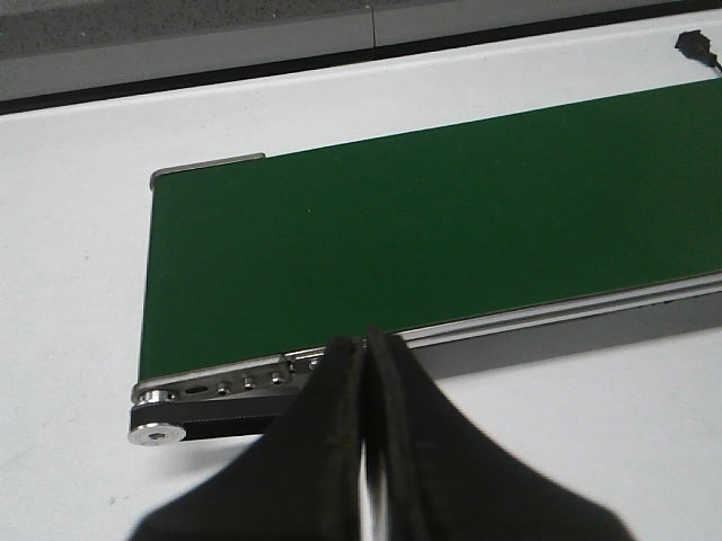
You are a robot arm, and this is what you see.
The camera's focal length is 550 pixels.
Which one's further back, point (413,246) or point (429,73)?
=> point (429,73)
What's the camera's distance to point (459,90) (cm)?
=> 52
What's the camera depth reading for point (131,178) (cm)?
=> 48
closer one? point (61,331) / point (297,283)
=> point (297,283)
